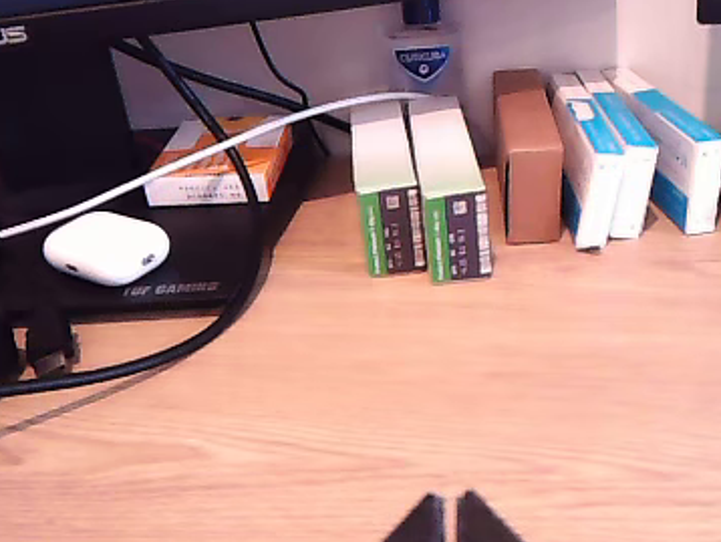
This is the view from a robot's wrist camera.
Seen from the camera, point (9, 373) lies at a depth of 43.2 centimeters.
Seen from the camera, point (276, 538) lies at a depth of 31.6 centimeters.
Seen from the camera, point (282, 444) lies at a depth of 36.5 centimeters.
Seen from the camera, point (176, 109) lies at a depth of 66.7 centimeters.
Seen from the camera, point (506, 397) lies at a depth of 37.1 centimeters.
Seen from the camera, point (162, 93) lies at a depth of 66.3 centimeters.
